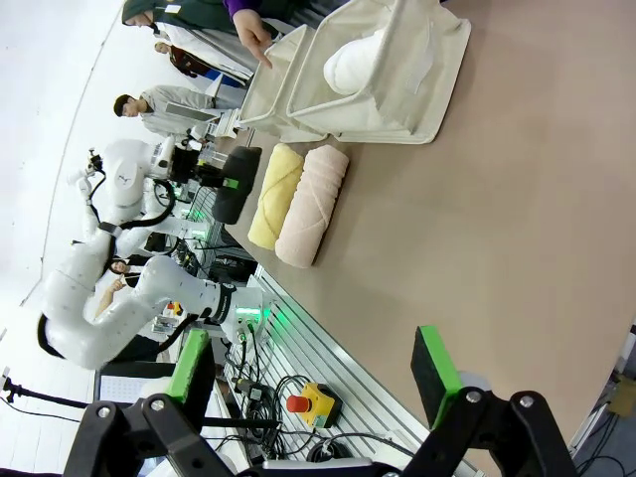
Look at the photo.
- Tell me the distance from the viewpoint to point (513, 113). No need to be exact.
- 0.36 metres
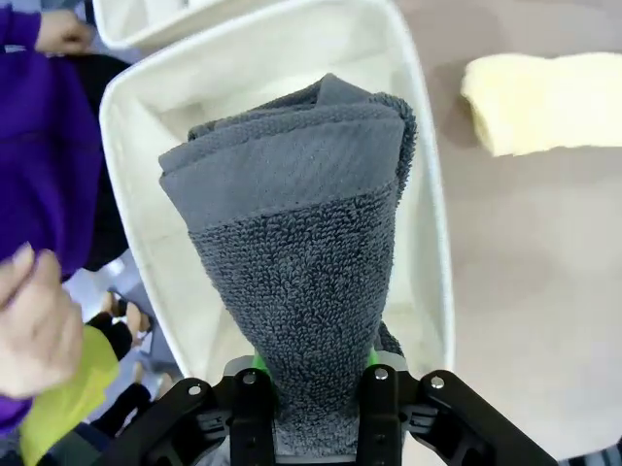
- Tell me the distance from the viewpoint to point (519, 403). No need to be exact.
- 0.35 metres
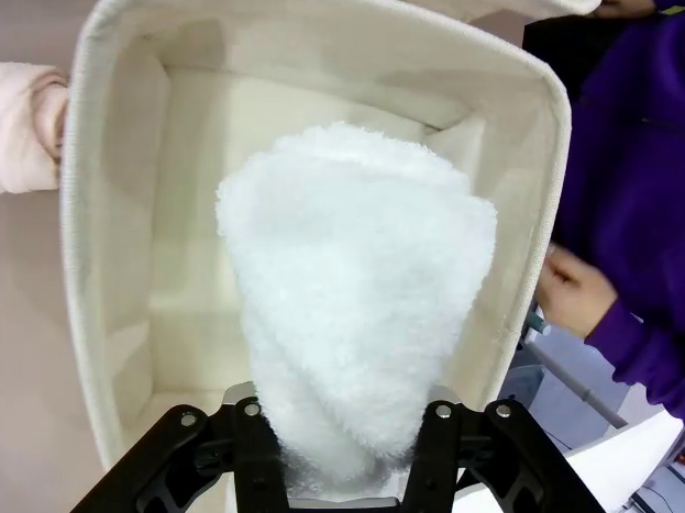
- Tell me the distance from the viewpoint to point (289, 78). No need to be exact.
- 0.23 metres
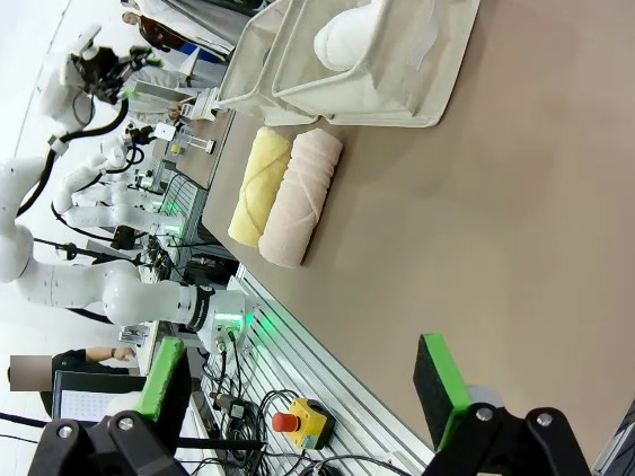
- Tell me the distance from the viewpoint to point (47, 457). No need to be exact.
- 0.08 metres
